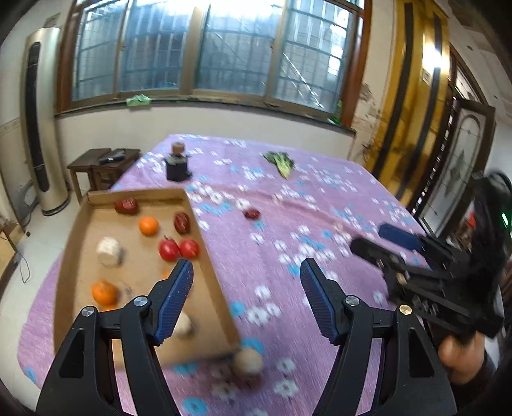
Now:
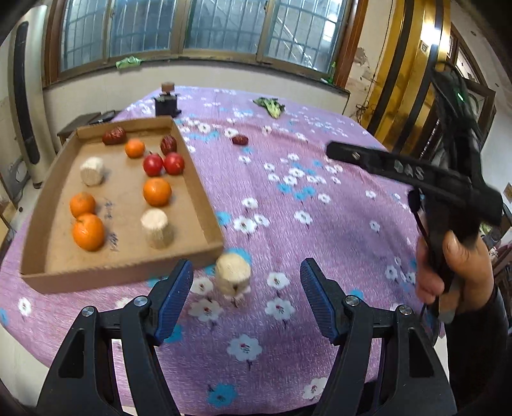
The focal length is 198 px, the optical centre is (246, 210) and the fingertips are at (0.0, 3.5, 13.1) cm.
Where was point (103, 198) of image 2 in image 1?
[123, 283]
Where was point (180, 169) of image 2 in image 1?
[195, 255]
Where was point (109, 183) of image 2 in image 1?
[126, 265]
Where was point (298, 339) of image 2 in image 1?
[299, 410]
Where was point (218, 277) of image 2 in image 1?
[235, 367]
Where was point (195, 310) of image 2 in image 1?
[216, 390]
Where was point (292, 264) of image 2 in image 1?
[299, 350]
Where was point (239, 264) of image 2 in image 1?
[254, 358]
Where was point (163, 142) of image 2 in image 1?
[176, 220]
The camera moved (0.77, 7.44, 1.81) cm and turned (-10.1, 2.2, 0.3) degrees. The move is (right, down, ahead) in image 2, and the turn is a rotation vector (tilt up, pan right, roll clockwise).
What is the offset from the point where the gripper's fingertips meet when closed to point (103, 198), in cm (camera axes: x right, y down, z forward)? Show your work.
Match in image 1: (123, 283)
Lens distortion: too large to triangulate
Depth ≈ 20.2 cm
Right of the camera ≈ -17.9 cm
Down from the camera ≈ -1.5 cm
From the fingertips = (right, down, depth) - fingertips = (-17.9, -1.5, 20.2) - (0.0, 3.5, 13.1) = (-17.9, -5.0, 7.1) cm
Is that point where the fingertips would close? no
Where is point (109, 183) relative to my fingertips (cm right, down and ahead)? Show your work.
Match in image 1: (126, 265)
Lens distortion: too large to triangulate
Depth ≈ 22.2 cm
Right of the camera ≈ -18.7 cm
Down from the camera ≈ -3.6 cm
From the fingertips = (right, down, depth) - fingertips = (-18.7, -3.6, 22.2) - (0.0, 3.5, 13.1) = (-18.7, -7.1, 9.1) cm
Is that point where the fingertips would close? no
